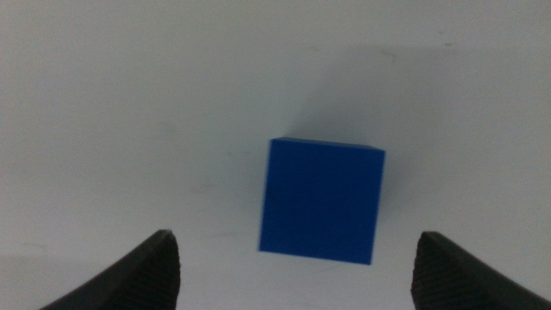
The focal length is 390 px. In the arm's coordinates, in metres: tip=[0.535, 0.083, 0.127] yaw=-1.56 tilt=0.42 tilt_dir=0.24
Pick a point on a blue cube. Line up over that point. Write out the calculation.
Blue cube: pixel (322, 200)
Where the gripper would land: (299, 239)
Offset right in the image ≈ 0.009 m
Offset up in the image ≈ 0.016 m
Image right, in the arm's axes = (cos(yaw), sin(yaw)) = (cos(-1.56), sin(-1.56)) = (0.011, -1.000)
Image up, in the arm's axes = (-sin(yaw), cos(yaw)) = (1.000, 0.011)
Move = offset right · image right + offset up · image up = 0.009 · (0.011, -1.000) + 0.016 · (1.000, 0.011) = (0.016, -0.009) m
Goal = tip + move = (0.535, 0.083) + (0.016, -0.009) = (0.551, 0.074) m
Distance to move = √(0.016² + (-0.009)²) = 0.018 m
Lined up before the move (within 0.02 m)? 0.018 < 0.02, so yes
